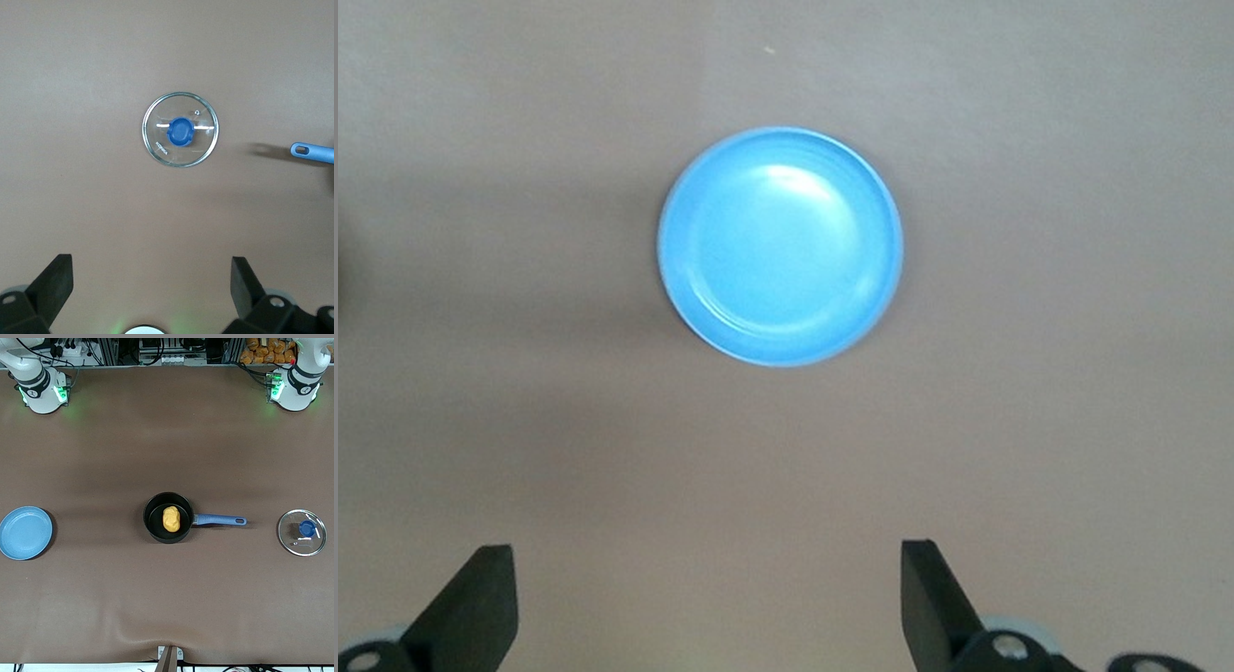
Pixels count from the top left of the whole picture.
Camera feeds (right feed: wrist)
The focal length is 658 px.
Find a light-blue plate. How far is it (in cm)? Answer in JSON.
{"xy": [781, 244], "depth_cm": 54.7}
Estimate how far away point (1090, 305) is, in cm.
56.0
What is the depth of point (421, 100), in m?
0.535
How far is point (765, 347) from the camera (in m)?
0.563
